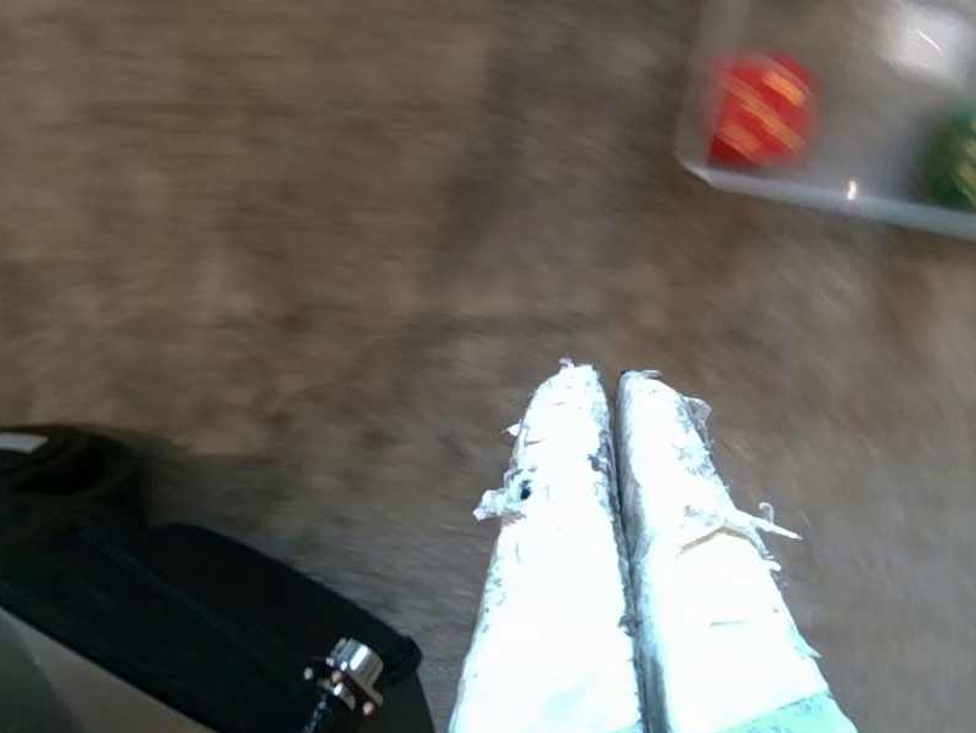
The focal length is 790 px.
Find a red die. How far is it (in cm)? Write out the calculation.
Pixel: (762, 123)
Edge pixels: (760, 165), (766, 56)
Apparent size = √((766 − 760)² + (165 − 56)²) = 109 px
Real size ≈ 5.1 cm
Distance from the camera = focal length × real size / apparent size = 790 × 5.1 / 109 = 37.0 cm
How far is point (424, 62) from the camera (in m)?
0.439
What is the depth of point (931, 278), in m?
0.474
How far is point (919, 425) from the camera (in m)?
0.508
